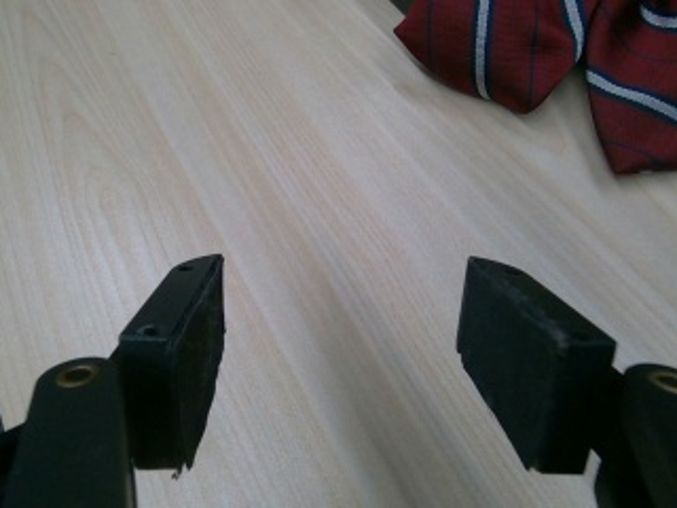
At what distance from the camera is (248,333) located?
0.559 ft

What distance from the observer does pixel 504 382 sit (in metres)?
0.087

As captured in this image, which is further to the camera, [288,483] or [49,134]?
[49,134]

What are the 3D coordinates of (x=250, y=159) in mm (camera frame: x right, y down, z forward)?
(-38, -41, 196)

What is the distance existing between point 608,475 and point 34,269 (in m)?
0.207

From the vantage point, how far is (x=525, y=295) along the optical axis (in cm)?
8.5

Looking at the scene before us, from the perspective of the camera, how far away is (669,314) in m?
0.163

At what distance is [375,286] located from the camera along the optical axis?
0.568ft

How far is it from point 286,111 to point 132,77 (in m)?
0.083

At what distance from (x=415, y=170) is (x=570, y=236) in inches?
2.41

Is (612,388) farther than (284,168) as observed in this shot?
No

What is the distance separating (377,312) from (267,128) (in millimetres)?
94

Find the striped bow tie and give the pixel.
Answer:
[591,64]

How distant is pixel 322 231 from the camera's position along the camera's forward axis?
18.2cm

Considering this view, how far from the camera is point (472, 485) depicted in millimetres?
149

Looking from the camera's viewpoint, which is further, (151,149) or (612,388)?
(151,149)

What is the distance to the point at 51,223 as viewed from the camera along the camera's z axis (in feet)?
0.634

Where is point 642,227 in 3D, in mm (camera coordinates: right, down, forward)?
(108, -9, 174)
